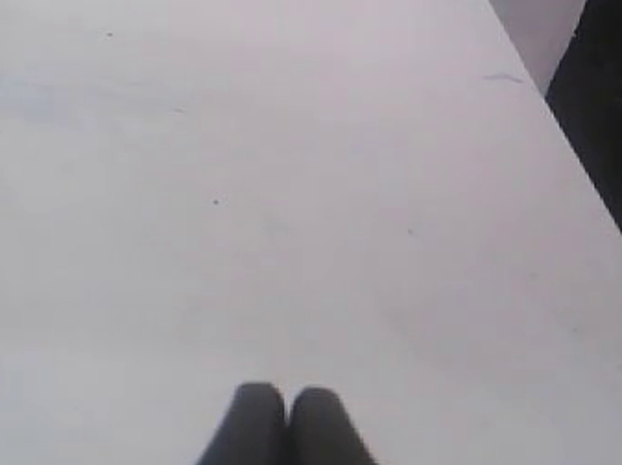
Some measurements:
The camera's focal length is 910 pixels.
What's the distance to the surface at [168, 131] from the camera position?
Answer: I'd say 41.5 centimeters.
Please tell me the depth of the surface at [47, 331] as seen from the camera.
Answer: Maybe 30.1 centimeters.
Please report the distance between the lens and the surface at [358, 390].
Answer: The camera is 31.3 centimeters from the surface at [358, 390].
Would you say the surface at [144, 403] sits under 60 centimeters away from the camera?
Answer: Yes.
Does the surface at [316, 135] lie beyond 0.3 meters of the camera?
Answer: Yes.
